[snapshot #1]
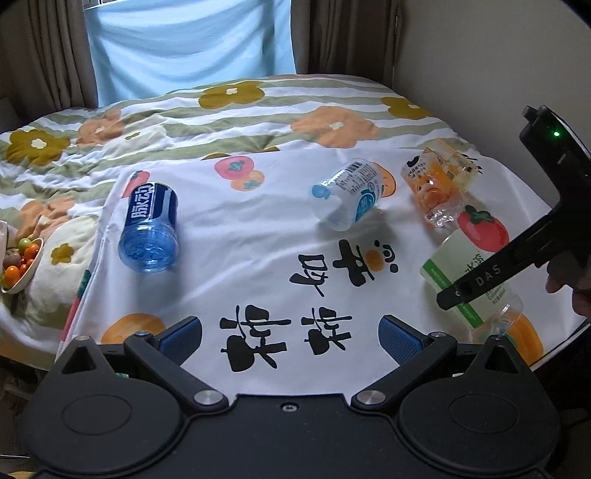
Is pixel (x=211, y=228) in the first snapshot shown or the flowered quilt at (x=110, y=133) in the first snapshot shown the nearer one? The closer one is pixel (x=211, y=228) in the first snapshot shown.
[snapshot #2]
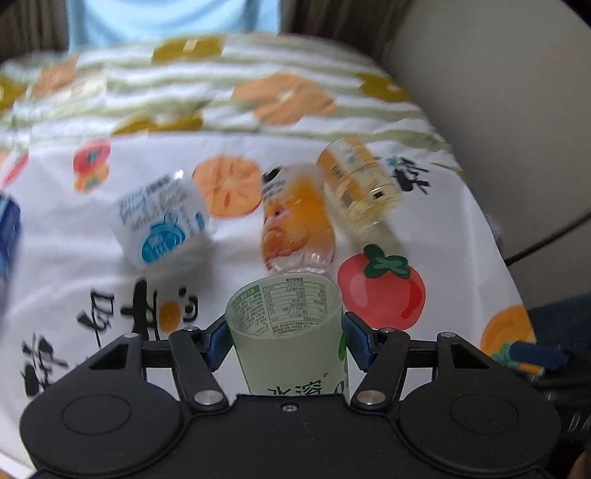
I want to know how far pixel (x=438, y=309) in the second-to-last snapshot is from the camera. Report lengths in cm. I'd estimate 25.1 centimeters.
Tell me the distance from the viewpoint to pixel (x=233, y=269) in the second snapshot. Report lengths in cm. Looks like 23.5 centimeters.
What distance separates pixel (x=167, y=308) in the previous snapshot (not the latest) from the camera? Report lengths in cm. About 25.2 centimeters from the camera.
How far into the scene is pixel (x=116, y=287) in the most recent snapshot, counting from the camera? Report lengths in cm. It's about 20.8 centimeters away.
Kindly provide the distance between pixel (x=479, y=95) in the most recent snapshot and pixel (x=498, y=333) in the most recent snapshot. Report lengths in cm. Approximately 82.1 centimeters.
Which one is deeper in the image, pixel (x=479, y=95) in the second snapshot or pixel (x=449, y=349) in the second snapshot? That would be pixel (x=479, y=95) in the second snapshot.
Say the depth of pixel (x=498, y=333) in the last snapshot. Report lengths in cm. I'd say 22.1 centimeters.
